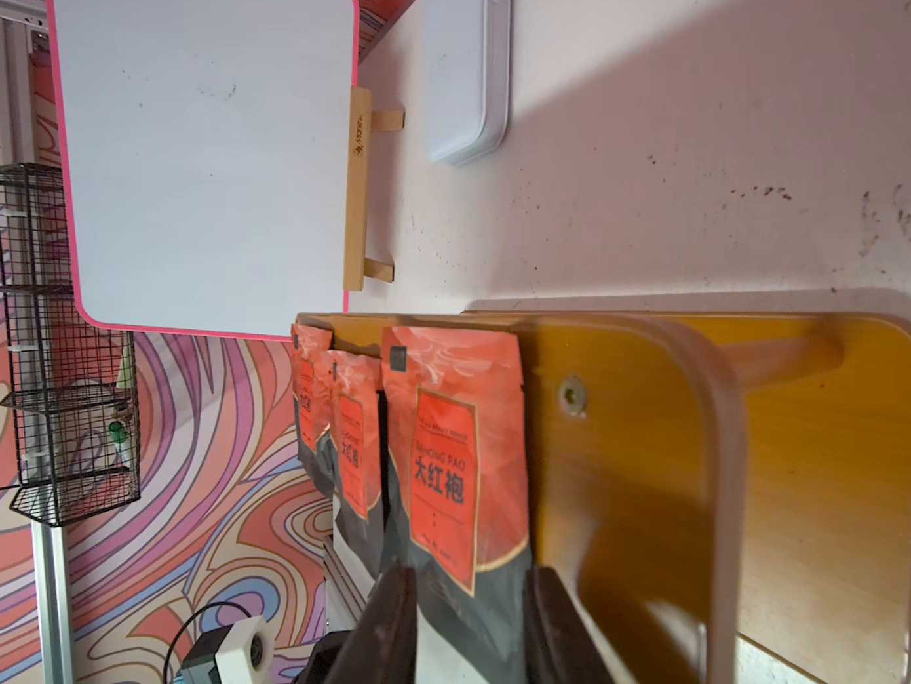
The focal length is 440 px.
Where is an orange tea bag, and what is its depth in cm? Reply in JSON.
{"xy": [452, 374], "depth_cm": 12.7}
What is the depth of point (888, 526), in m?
0.156
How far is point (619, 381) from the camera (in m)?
0.085
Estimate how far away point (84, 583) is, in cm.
63.2
